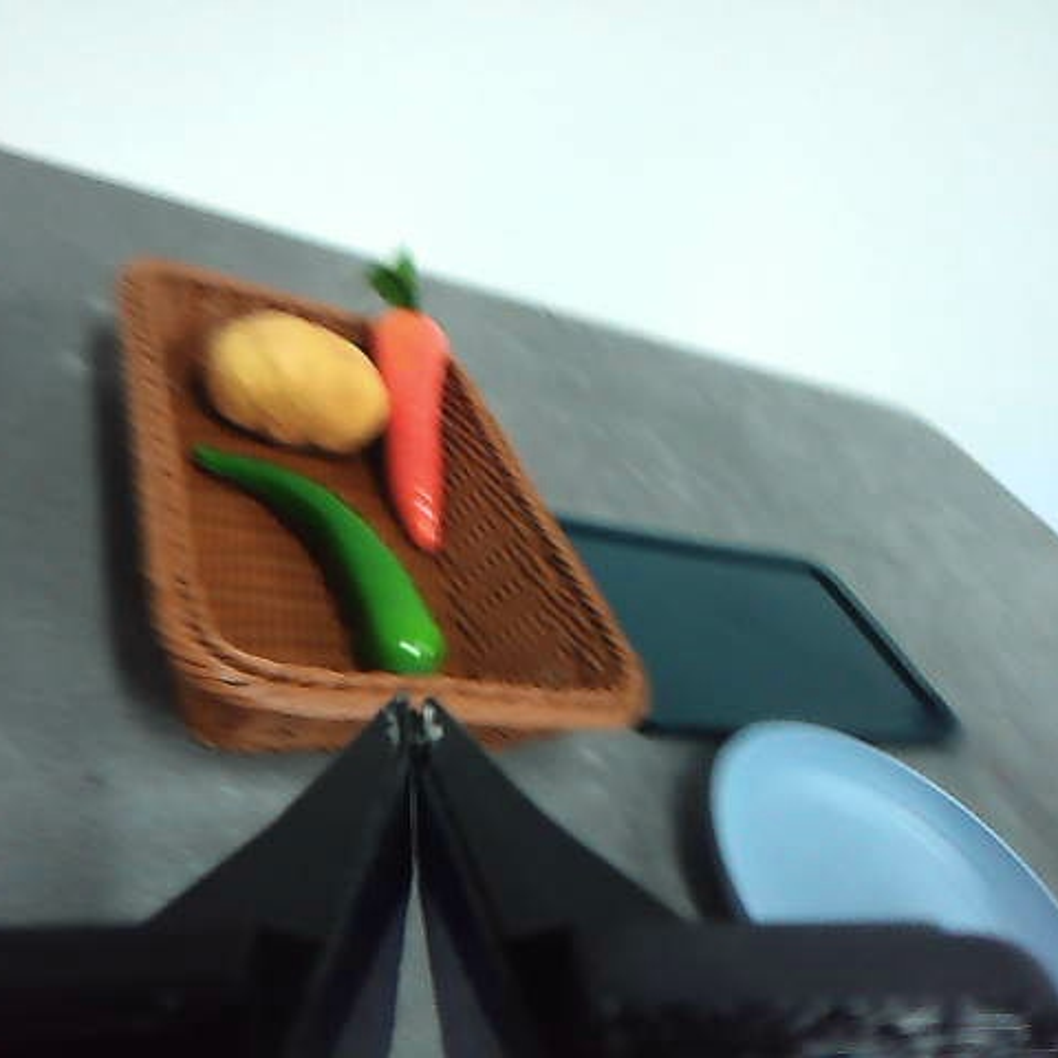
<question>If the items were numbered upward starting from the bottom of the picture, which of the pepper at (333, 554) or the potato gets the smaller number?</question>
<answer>the pepper</answer>
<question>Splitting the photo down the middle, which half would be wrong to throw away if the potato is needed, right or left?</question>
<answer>left</answer>
